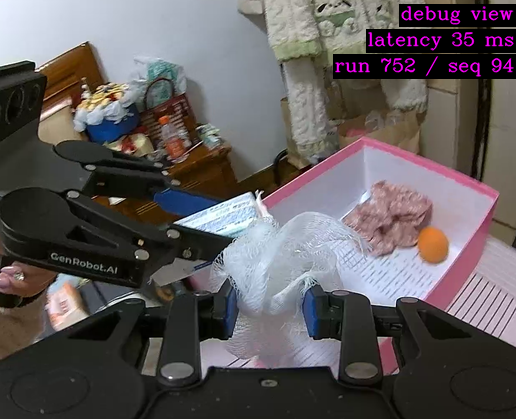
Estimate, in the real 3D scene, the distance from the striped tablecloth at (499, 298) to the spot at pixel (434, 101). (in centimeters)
The distance is about 103.1 cm.

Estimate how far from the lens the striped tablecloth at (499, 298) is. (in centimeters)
The camera is 27.6 cm from the striped tablecloth at (499, 298).

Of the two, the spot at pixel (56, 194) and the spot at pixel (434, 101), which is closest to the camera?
The spot at pixel (56, 194) is closest.

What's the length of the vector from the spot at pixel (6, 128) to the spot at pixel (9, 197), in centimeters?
The distance is about 4.5 cm.

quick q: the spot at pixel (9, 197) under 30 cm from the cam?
Yep

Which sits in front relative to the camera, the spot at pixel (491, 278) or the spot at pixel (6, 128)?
That would be the spot at pixel (6, 128).

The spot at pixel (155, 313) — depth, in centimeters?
The depth is 9.3 cm.

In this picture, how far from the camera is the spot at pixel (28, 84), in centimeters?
About 14.4 cm.

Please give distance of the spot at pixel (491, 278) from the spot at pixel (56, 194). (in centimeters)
About 43.9 cm.

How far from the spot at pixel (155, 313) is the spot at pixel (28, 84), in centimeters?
Straight line: 16.4 cm.

